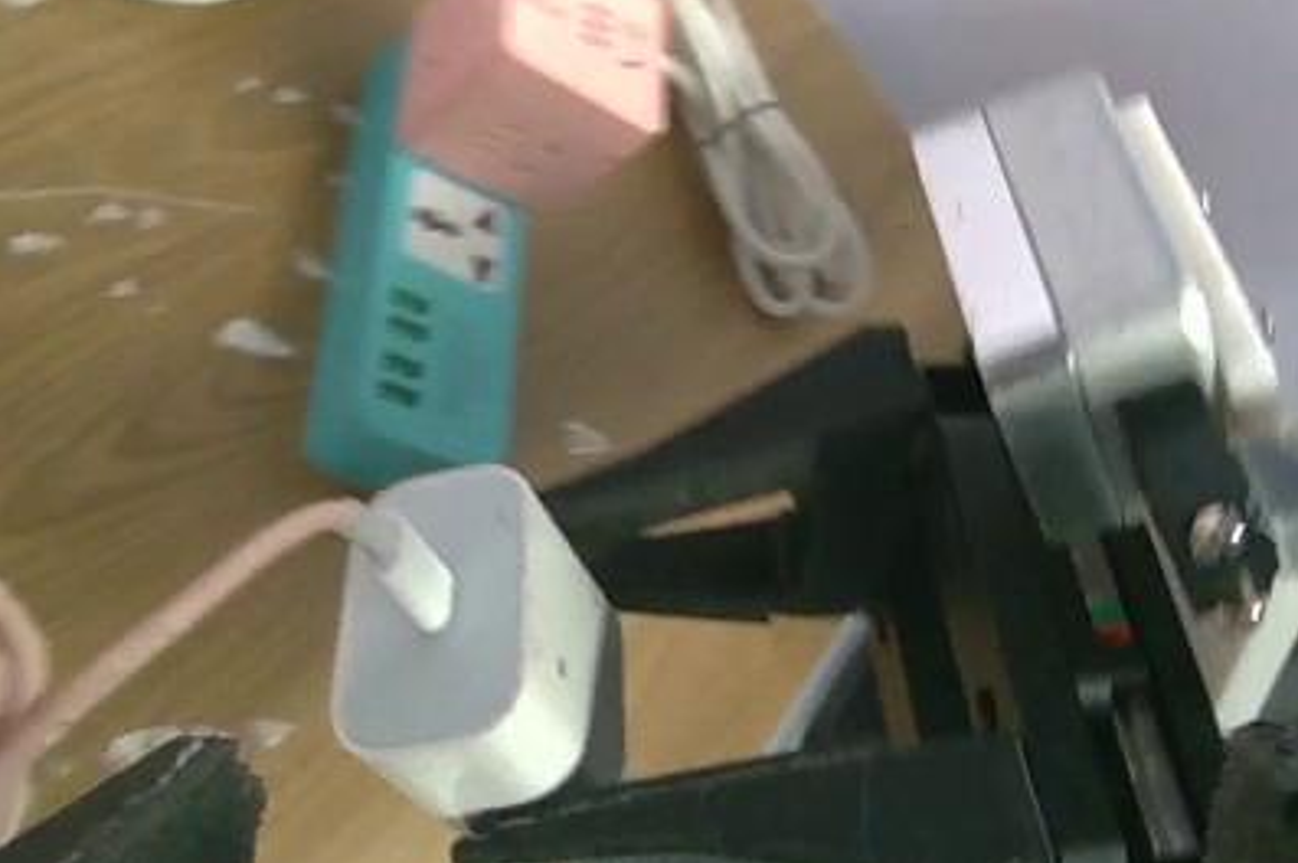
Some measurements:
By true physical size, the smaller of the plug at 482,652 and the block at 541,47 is the plug.
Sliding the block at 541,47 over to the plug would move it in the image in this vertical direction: down.
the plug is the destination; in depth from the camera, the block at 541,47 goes closer
